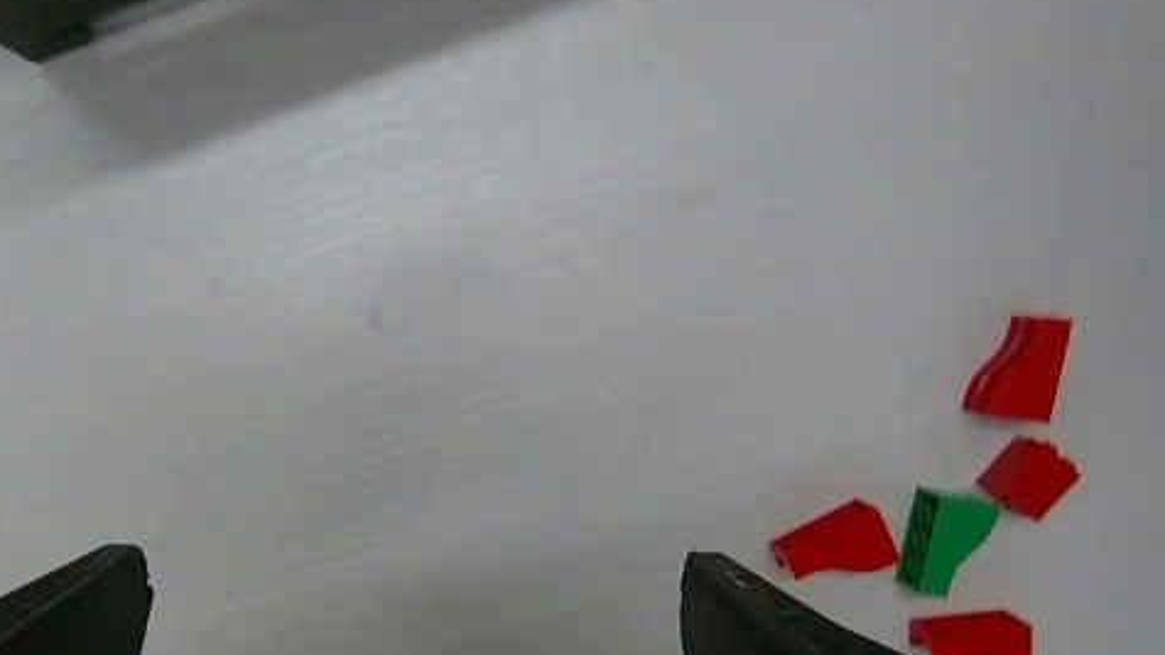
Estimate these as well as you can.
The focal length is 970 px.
Give me a length estimate for the green brick at (947, 526). Give it in millimeters. Number only. -> 33
The small red plastic brick at (844, 540) and the green brick at (947, 526): distance? Give it in millimeters. Number only. -> 30
How long would the red lego at (1014, 386) be if I held it up to a ruler? Give it in millimeters. Number only. -> 32
Guess how far the red lego at (1014, 386) is from the lens. Give it in millimeters. Number only. -> 287
